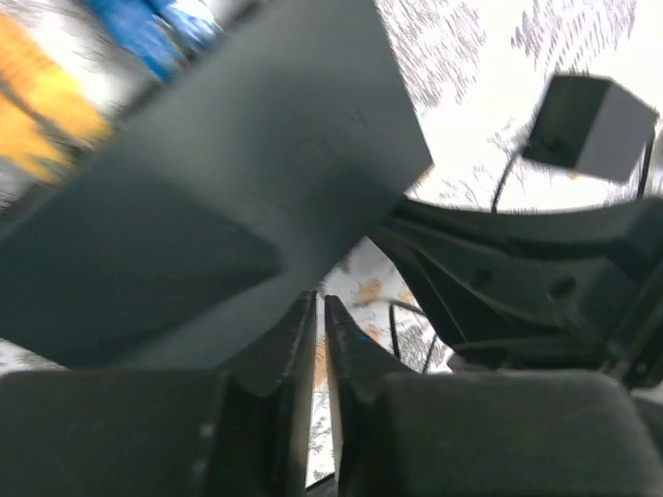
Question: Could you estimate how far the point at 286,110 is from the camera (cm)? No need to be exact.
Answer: 13 centimeters

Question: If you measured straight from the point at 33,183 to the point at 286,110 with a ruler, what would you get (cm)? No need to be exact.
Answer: 8 centimeters

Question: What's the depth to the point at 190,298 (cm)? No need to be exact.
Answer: 14 centimeters

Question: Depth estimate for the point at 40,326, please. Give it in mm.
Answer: 119 millimeters

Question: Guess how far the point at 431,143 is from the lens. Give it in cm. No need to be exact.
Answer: 22 centimeters

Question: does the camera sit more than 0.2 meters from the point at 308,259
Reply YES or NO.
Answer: NO

